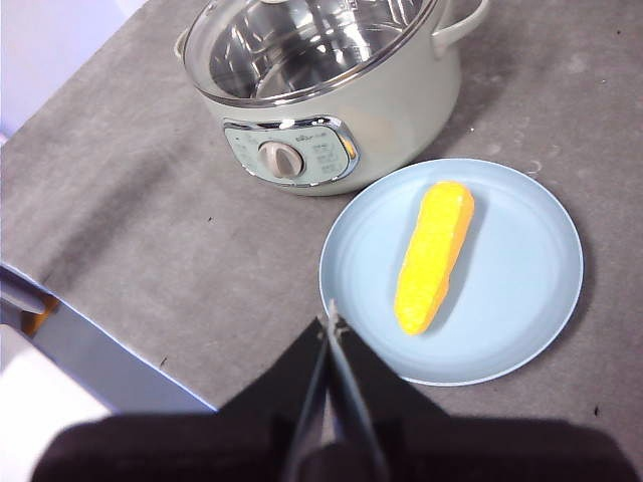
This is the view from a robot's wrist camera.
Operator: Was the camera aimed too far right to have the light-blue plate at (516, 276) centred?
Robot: no
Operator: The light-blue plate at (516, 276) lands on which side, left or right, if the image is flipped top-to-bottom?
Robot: right
